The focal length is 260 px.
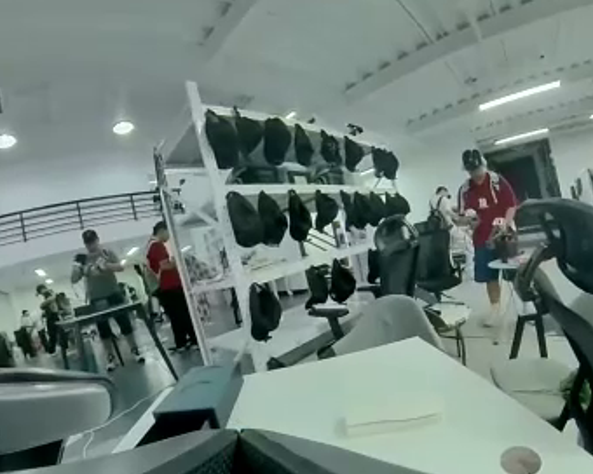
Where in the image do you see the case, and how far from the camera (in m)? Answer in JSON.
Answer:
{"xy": [391, 417], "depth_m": 0.400}

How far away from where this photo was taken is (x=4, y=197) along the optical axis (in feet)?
13.129

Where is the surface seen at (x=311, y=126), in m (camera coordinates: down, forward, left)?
(-0.749, 1.821, -0.113)

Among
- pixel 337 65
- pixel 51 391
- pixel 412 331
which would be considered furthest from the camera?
pixel 337 65

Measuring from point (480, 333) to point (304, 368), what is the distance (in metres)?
2.480

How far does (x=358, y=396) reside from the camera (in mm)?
505

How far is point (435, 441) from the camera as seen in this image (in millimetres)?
324

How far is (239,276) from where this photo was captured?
3.732 ft

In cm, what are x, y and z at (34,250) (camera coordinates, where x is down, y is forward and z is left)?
(-6.6, 437.6, 605.5)

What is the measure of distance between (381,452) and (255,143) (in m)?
1.377

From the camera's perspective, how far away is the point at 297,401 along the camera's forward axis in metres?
0.521

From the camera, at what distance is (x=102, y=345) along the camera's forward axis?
231.5 centimetres

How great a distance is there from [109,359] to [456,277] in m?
4.210

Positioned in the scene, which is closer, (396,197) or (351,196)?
(351,196)

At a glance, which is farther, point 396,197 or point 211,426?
point 396,197

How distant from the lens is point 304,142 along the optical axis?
1646mm

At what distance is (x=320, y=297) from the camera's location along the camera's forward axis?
1420mm

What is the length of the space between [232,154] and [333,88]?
8.729 ft
